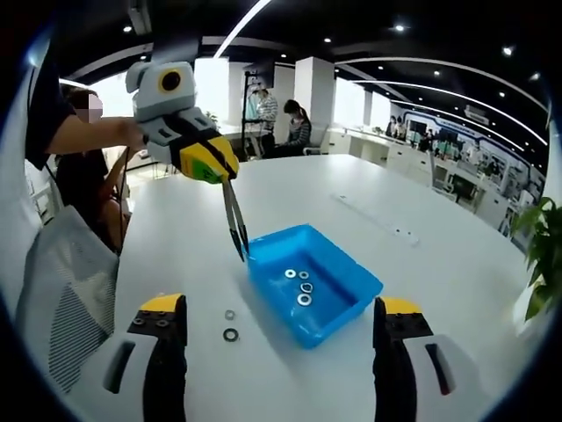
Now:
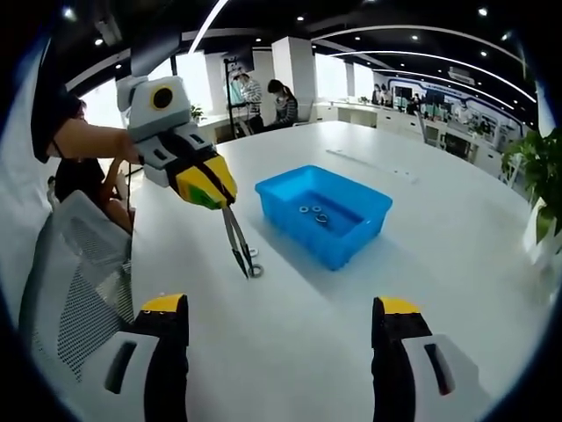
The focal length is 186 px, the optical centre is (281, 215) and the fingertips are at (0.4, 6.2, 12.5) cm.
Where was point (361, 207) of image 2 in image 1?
[351, 282]
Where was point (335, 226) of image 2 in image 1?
[318, 300]
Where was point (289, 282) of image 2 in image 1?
[260, 354]
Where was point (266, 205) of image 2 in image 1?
[251, 266]
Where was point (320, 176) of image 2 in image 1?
[315, 238]
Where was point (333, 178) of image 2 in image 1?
[327, 245]
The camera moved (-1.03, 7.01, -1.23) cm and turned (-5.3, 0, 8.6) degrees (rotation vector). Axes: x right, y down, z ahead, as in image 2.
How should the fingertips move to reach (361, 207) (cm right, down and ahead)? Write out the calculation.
In image 1: (351, 282)
Lens distortion: too large to triangulate
Estimated depth ~ 26.4 cm
Right of the camera ~ 12.1 cm
Down from the camera ~ -1.3 cm
Offset = (right, down, depth) - fingertips = (12.1, -1.3, 26.4) - (0.4, 6.2, 12.5) = (11.7, -7.5, 13.9) cm
Would the fingertips close on that exact spot? no
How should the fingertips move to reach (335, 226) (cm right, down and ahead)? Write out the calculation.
In image 1: (318, 300)
Lens distortion: too large to triangulate
Estimated depth ~ 26.4 cm
Right of the camera = (x - centre x) * depth / focal length = (335 - 281) * 26.4 / 186 = 7.7 cm
Down from the camera = (y - centre y) * depth / focal length = (226 - 215) * 26.4 / 186 = 1.6 cm
Offset = (right, down, depth) - fingertips = (7.7, 1.6, 26.4) - (0.4, 6.2, 12.5) = (7.3, -4.6, 13.9) cm
Would the fingertips close on that exact spot? no
